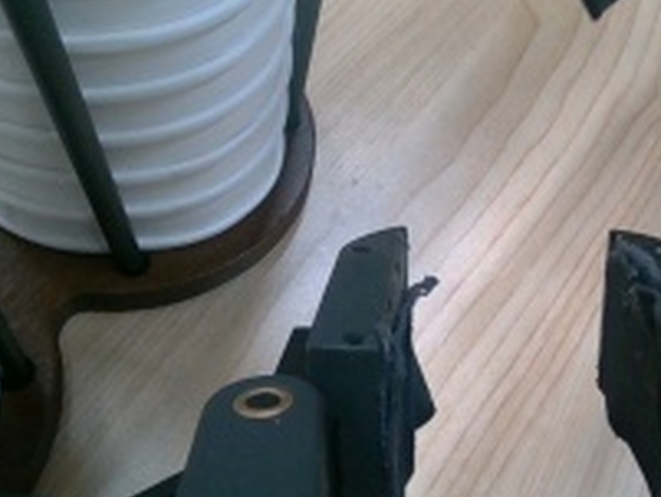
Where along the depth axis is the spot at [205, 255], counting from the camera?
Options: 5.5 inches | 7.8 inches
7.8 inches
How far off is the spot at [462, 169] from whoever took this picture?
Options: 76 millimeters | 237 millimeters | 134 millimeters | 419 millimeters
237 millimeters
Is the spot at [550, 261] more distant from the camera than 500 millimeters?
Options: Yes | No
No
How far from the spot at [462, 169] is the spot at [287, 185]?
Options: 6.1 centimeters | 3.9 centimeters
6.1 centimeters
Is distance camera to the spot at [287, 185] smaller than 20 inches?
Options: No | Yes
Yes
